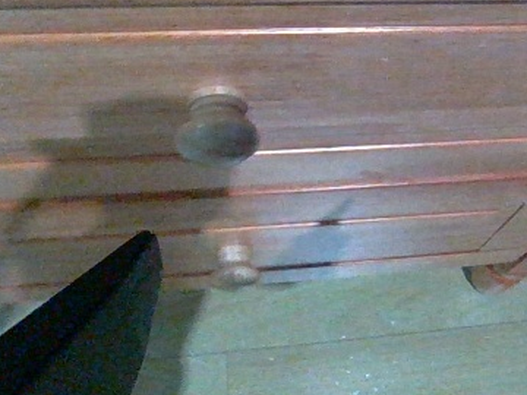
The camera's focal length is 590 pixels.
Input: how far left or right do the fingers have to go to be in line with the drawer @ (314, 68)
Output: left: 1.6 centimetres
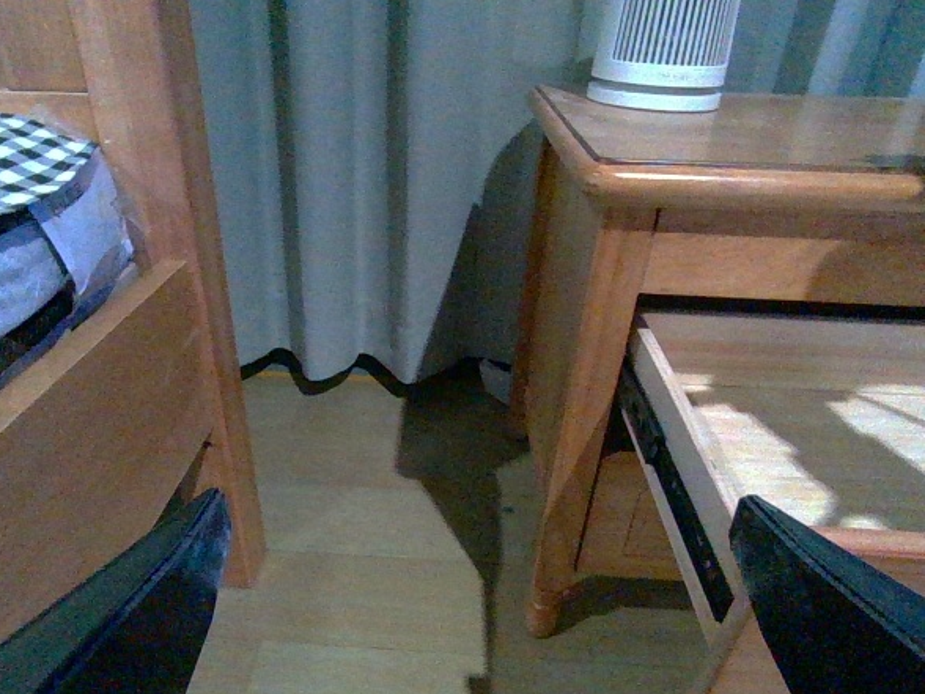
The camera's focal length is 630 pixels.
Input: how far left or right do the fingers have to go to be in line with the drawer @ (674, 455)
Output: right: 13.9 centimetres
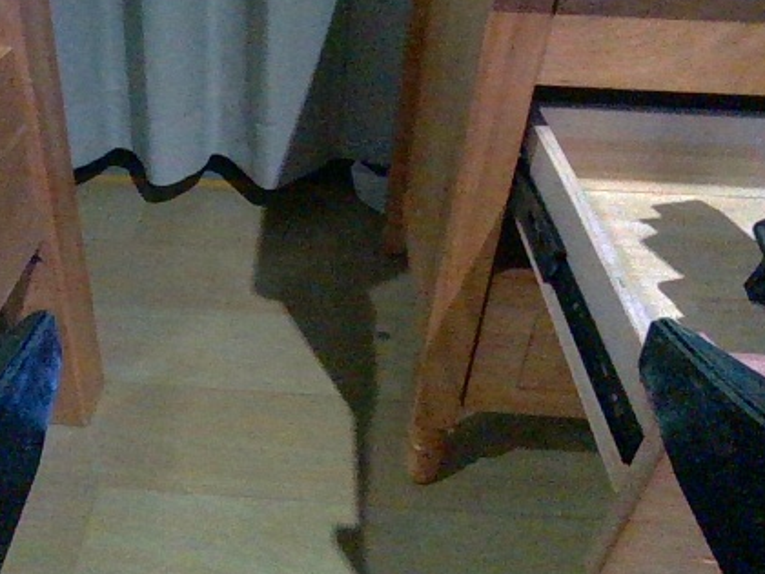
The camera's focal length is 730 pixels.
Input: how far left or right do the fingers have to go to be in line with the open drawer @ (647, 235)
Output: right: 18.1 centimetres
